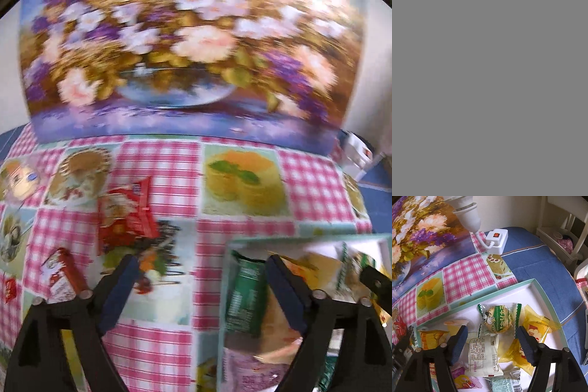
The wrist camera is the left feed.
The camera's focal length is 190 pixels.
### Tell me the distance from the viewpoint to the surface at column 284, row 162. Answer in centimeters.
26.1 cm

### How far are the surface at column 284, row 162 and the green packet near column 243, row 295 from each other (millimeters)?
208 mm

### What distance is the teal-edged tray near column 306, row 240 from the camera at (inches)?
7.0 in

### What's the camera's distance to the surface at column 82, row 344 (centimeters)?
4.0 cm

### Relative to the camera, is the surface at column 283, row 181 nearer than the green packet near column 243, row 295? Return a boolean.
False

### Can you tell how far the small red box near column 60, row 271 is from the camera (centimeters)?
14.9 cm

